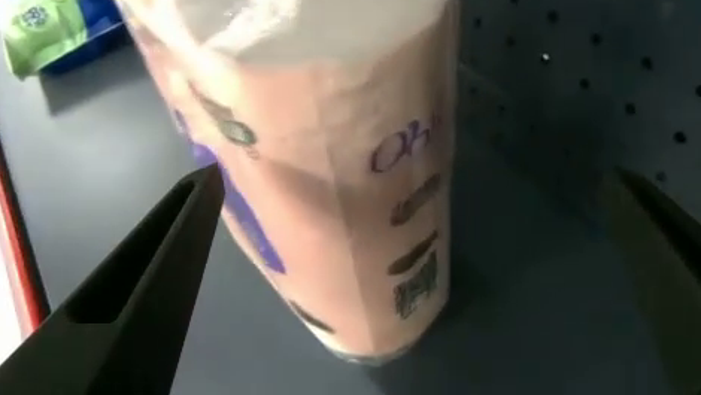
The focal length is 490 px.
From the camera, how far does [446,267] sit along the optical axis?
231mm

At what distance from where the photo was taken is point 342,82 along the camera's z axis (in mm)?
115

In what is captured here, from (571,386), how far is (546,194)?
0.370 feet

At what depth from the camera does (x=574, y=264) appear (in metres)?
0.259

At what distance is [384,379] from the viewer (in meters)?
0.242

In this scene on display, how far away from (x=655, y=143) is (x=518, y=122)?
84 millimetres

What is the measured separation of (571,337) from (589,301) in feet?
0.074

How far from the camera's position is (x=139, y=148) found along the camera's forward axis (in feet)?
1.243

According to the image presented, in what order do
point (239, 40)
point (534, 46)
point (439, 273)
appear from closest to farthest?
point (239, 40)
point (439, 273)
point (534, 46)

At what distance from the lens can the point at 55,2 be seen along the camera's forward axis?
1.456 feet

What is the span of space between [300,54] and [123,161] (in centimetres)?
30.6

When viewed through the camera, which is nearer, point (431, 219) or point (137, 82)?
point (431, 219)

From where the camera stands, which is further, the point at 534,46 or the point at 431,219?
the point at 534,46

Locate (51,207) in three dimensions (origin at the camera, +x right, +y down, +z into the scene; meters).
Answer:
(-0.211, 0.008, 0.357)

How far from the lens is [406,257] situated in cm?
18.5

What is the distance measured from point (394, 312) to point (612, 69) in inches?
5.77

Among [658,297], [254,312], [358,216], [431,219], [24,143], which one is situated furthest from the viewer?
[24,143]

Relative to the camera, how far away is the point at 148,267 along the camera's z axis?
0.089 m

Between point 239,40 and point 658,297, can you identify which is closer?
point 658,297

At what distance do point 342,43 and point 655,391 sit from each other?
21.5cm

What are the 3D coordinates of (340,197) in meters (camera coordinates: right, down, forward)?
(-0.002, 0.000, 0.149)

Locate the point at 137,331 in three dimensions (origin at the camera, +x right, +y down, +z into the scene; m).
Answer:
(-0.034, 0.022, 0.081)

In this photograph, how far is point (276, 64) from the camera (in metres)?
0.111
